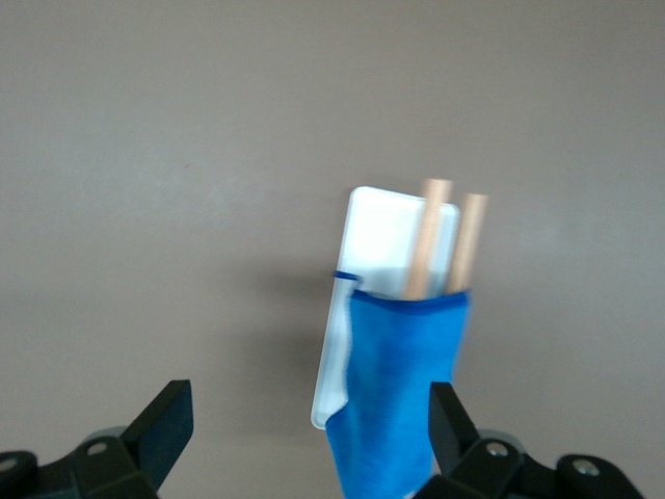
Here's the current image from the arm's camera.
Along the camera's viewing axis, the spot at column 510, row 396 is 42.5 cm out.
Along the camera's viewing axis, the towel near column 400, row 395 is 28.0 cm out.
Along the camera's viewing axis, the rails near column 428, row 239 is 27.1 cm out.
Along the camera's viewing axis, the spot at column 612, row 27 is 42.1 cm out.
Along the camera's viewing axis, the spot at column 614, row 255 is 43.2 cm out.
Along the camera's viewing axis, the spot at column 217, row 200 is 38.2 cm out.
